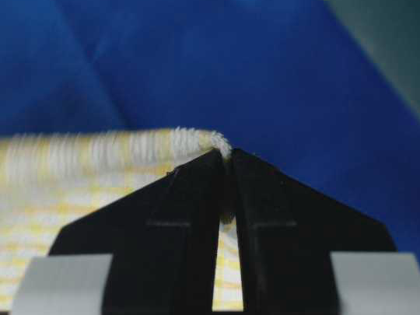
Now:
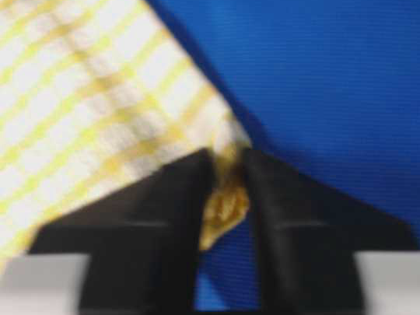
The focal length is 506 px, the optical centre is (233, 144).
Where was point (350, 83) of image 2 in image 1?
[253, 93]
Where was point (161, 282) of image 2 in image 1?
on the gripper
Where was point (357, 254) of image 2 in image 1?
on the gripper
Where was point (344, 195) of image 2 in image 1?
on the gripper
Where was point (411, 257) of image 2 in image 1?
on the gripper
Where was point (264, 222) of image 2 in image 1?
on the gripper
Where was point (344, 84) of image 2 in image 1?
[250, 93]
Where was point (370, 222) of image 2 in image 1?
on the gripper
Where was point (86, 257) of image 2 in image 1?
on the gripper
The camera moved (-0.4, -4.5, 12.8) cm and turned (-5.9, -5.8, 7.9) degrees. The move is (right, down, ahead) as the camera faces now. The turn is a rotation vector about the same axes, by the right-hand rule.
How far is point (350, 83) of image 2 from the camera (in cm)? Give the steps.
In image 1: (253, 93)
Lens distortion: small
With the camera's turn undone = (253, 93) rotated by (5.9, 5.8, -7.9) degrees = (294, 33)
Shift in x = 294 - 350 = -56 px
Pixels from centre = 294 - 233 = 61 px
Depth = (focal length · move right - pixels from centre · move ahead) / shift = (506 · (-0.4) - 61 · 12.8) / (-56) = (-202.4 - 780.8) / (-56) = -983.2 / (-56) = 17.6 cm
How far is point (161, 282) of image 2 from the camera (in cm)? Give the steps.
In image 1: it moves with the camera, so can't triangulate
Depth ≈ 8.7 cm
